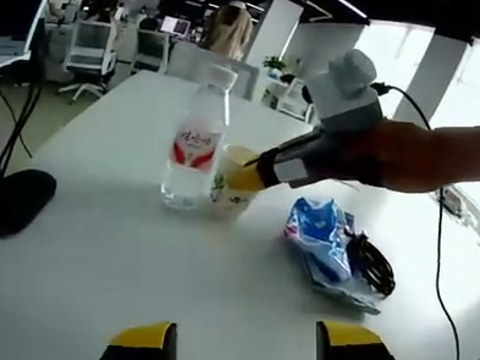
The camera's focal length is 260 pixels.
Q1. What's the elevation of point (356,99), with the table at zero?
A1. Its height is 8.0 in.

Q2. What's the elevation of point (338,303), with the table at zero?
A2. Its height is 0.0 in.

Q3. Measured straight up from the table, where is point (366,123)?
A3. It's 7.4 in up.

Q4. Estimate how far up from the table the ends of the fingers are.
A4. The tips are 3.7 in up.

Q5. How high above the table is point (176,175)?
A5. It's 1.8 in up.

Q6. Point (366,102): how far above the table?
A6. It's 8.1 in up.

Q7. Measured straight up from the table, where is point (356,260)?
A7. Its height is 0.7 in.

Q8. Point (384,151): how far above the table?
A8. It's 7.0 in up.

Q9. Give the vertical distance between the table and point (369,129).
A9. Its height is 7.3 in.

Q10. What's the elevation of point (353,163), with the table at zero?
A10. It's 5.9 in up.

